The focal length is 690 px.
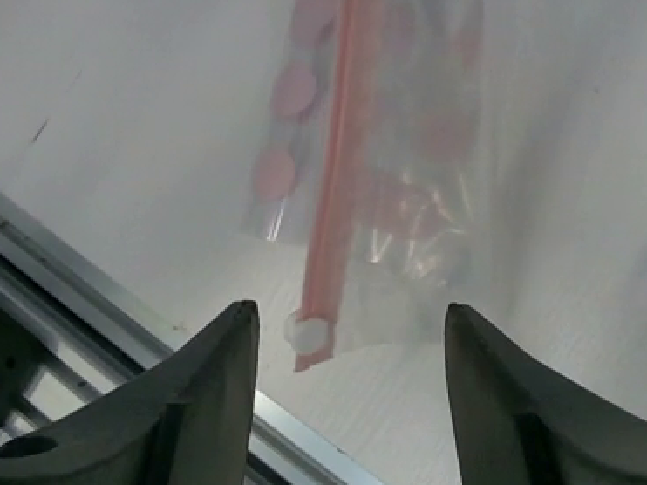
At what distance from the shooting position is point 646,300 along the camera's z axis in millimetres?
306

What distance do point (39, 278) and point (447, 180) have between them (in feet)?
0.769

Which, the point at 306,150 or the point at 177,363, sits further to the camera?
the point at 306,150

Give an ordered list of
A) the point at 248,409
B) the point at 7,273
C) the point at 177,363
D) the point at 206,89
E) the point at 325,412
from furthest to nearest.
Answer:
the point at 7,273, the point at 206,89, the point at 325,412, the point at 248,409, the point at 177,363

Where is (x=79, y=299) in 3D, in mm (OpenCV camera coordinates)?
(-134, 31, 384)

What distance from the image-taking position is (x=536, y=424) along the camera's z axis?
0.271 ft

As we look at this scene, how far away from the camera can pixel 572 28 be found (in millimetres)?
322

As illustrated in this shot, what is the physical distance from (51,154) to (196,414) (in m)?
0.333

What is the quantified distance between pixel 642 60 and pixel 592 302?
0.117 m

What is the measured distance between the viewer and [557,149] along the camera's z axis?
0.320 m

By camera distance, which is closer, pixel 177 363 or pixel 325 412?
pixel 177 363

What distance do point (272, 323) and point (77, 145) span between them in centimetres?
15.1

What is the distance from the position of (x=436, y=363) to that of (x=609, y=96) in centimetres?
15.1

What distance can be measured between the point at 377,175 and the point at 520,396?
0.835 ft

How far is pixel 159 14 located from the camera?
0.378 metres

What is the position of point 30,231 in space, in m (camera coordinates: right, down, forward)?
(-0.166, -0.007, 0.394)

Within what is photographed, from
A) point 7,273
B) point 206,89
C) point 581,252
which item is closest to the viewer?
point 581,252

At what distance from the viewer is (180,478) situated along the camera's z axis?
0.087m

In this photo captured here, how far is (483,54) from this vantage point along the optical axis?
0.332m

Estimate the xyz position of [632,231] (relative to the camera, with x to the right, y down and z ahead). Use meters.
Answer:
(0.143, -0.005, 0.309)

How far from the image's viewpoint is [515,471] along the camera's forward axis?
0.087 meters

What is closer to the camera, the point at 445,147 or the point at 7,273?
the point at 445,147

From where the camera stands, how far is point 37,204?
0.391m
